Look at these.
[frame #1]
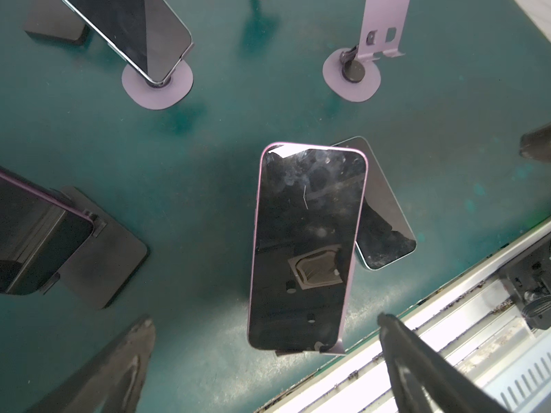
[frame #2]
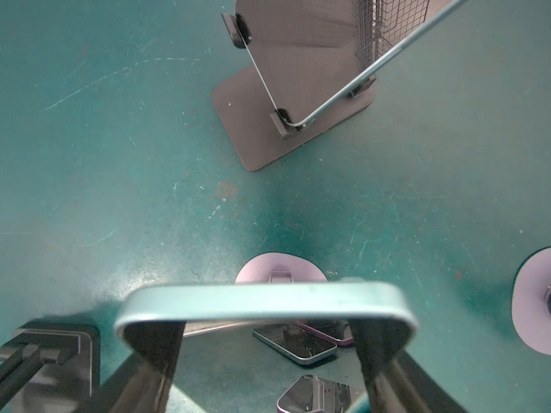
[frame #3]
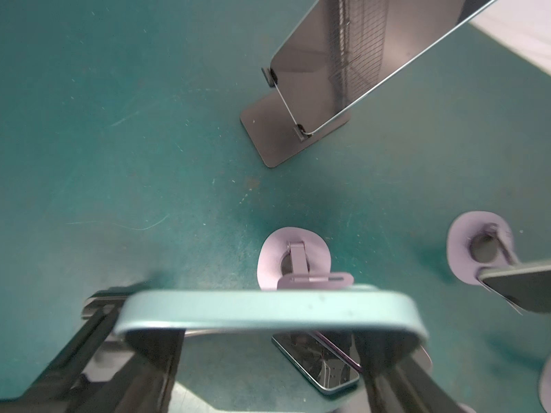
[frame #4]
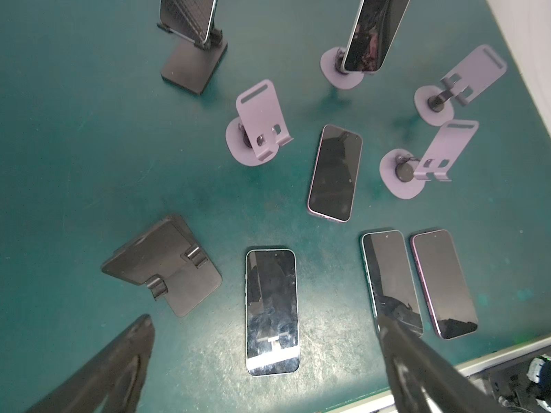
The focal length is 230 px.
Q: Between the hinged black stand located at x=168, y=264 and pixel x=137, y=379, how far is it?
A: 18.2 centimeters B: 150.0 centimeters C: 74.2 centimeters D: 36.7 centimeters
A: A
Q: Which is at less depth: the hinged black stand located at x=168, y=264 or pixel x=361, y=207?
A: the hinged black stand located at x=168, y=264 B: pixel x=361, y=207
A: A
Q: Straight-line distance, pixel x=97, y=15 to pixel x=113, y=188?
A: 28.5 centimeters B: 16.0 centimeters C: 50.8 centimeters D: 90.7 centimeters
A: A
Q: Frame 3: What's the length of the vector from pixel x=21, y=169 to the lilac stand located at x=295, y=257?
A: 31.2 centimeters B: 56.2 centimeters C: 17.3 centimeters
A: A
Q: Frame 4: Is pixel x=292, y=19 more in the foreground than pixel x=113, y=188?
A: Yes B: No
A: B
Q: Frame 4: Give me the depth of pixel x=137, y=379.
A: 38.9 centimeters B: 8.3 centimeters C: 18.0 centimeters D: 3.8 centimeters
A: B
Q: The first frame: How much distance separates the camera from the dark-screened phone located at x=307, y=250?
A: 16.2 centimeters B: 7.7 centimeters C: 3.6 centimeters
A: A
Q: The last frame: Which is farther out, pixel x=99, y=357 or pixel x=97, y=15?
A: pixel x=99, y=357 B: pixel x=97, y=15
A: B
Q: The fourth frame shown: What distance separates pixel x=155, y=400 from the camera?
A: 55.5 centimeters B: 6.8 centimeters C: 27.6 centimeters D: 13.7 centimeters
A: C
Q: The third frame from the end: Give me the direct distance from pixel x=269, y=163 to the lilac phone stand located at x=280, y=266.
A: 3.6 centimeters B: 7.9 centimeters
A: B
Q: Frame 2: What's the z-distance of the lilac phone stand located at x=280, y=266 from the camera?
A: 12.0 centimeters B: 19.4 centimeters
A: B
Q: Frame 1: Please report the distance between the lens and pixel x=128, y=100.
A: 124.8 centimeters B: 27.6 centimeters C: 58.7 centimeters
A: B
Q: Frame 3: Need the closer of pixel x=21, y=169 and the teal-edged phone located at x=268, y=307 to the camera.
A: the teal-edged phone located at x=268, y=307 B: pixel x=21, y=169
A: A
